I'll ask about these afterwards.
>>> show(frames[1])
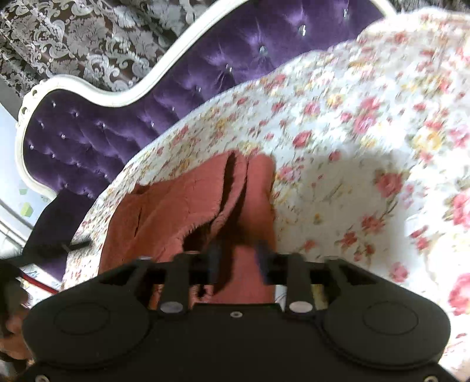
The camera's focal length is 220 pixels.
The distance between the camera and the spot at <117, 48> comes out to 50.9 centimeters.
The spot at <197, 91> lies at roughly 49.2 centimeters from the camera.
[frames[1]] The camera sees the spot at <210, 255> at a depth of 9.6 centimeters.
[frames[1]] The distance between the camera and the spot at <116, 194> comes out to 57.3 centimeters.
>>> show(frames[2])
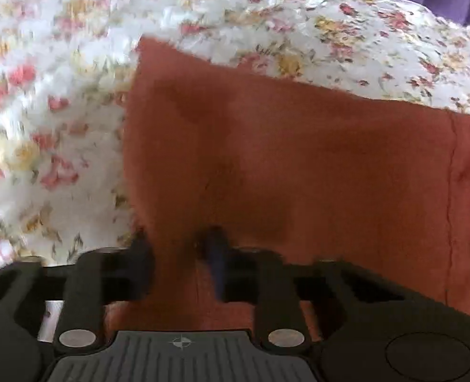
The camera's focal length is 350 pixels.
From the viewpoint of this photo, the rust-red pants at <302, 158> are 16.1 centimeters away.
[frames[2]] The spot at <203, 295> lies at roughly 12.7 centimeters from the camera.
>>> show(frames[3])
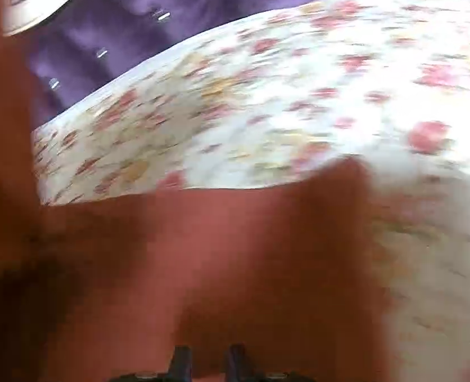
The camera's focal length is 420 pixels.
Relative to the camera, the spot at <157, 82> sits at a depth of 42.8 centimeters.
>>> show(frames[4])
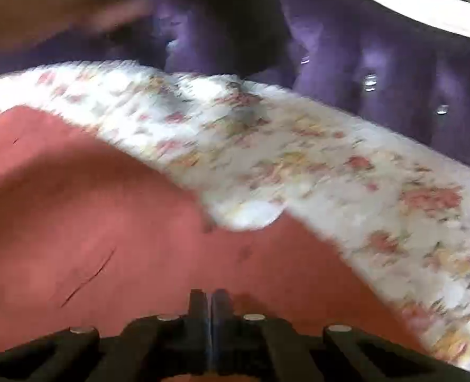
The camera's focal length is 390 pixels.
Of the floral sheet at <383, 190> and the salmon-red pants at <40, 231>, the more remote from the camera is the floral sheet.
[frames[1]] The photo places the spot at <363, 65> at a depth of 23.8 centimeters.
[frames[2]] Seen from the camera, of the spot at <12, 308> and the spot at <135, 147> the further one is the spot at <135, 147>.
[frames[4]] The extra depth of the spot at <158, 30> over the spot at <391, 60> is 15.4 centimeters.
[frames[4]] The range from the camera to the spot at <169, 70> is 58.1 centimeters.
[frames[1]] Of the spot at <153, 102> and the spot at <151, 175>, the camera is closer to the spot at <151, 175>.
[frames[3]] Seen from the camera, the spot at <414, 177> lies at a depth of 18.4 centimeters.
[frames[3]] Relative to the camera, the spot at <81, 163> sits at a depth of 38.8 centimeters.
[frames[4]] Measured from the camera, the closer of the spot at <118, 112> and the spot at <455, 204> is the spot at <455, 204>.
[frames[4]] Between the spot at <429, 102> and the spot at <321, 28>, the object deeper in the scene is the spot at <321, 28>.
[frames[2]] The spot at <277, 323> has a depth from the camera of 7.1 centimeters.
